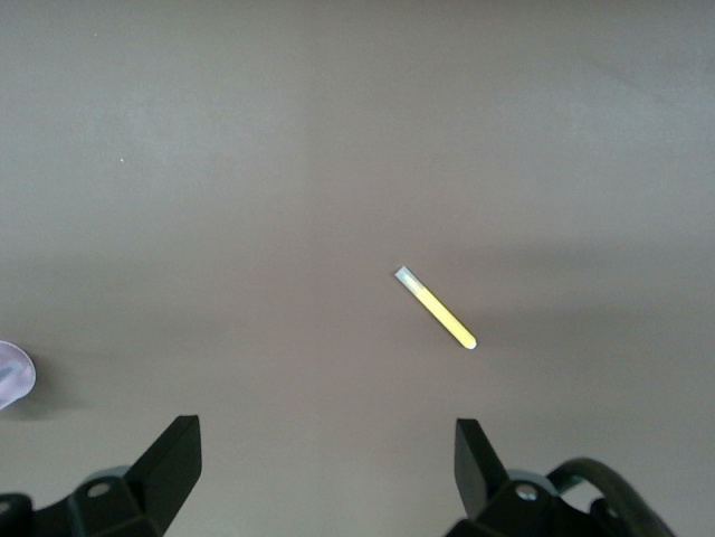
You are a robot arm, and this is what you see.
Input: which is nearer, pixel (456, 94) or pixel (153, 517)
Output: pixel (153, 517)
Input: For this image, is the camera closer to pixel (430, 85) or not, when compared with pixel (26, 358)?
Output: yep
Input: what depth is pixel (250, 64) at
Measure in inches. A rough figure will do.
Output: 18 inches
